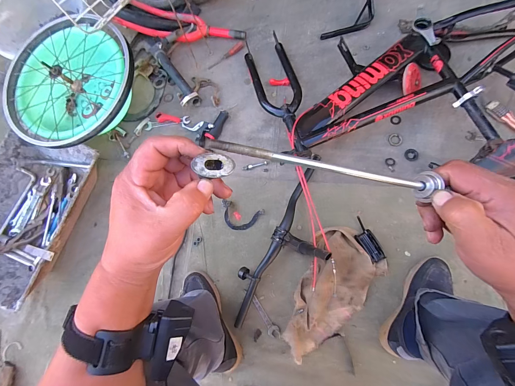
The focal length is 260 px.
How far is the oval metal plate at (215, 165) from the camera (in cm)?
21.7
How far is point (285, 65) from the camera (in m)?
0.776
